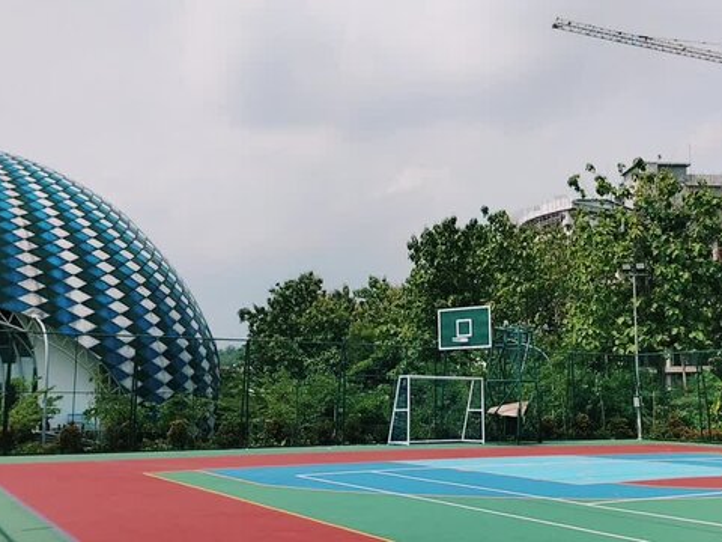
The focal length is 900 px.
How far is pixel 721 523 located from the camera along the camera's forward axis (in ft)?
36.1

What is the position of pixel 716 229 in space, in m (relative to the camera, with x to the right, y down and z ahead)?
(15.37, -1.79, 38.58)

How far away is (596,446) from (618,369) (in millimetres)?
6598

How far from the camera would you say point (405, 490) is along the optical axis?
50.1 feet

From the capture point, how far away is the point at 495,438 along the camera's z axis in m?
32.2

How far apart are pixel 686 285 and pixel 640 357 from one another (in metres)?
4.35

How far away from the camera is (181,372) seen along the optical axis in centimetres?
4239

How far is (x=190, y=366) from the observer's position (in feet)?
141

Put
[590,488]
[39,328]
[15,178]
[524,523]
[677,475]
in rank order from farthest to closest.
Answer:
[15,178]
[39,328]
[677,475]
[590,488]
[524,523]

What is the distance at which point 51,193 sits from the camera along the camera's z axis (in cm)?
4627

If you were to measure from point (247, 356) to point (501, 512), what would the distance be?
56.3 ft

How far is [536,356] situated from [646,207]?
1081 cm

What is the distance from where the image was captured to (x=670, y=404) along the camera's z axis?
33.9m

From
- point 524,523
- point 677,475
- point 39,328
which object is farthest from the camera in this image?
point 39,328

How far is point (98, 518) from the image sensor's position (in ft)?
36.6

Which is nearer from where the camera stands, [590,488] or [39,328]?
[590,488]

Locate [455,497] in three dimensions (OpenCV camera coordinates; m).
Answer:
(1.47, 3.53, 14.04)

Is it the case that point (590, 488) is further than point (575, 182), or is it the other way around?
point (575, 182)

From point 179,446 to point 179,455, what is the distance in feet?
7.22

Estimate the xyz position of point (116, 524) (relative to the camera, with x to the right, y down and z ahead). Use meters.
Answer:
(-2.85, 2.96, 10.62)

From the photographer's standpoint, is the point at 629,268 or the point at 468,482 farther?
the point at 629,268

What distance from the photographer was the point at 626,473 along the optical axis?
1872cm

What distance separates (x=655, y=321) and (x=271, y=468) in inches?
909
